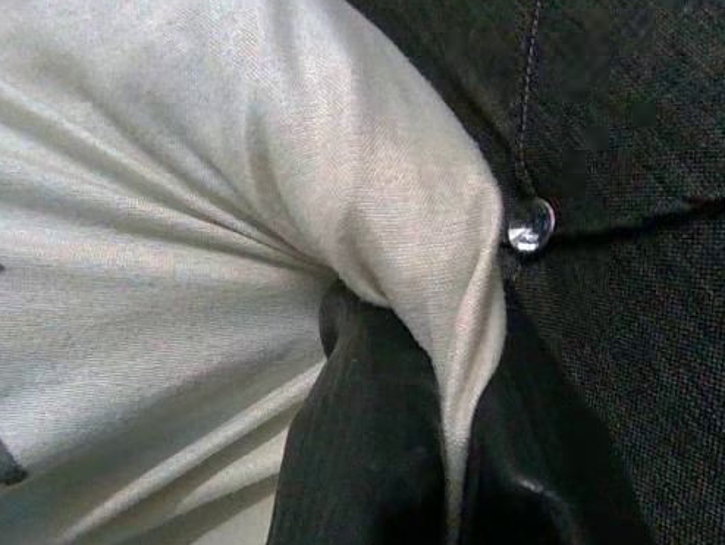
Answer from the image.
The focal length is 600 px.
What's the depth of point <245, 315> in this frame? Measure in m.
Around 0.093 m
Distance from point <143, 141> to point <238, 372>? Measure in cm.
Around 3.8 cm
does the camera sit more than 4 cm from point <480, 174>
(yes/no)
Yes
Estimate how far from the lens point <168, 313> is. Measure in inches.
Around 3.6 in
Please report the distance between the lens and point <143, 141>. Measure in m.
Around 0.090 m
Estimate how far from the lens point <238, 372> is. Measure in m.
Around 0.094 m
